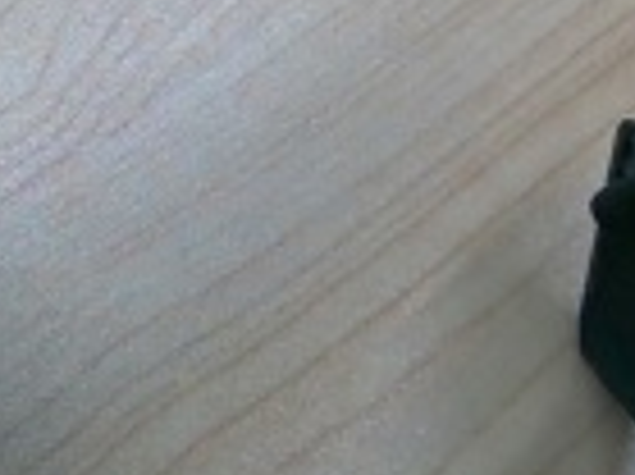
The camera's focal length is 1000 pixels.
From the lens, the spot at pixel [294, 143] is about 11 centimetres away.
The spot at pixel [294, 143] and the spot at pixel [541, 436] are 4 centimetres apart.
The straight-line distance between the spot at pixel [481, 34] and the spot at pixel [568, 427] is 5 centimetres.
The distance between the lens and the spot at pixel [472, 230] is 11 centimetres.
The distance separating the spot at pixel [472, 230] and the spot at pixel [61, 472] is roughly 5 centimetres.
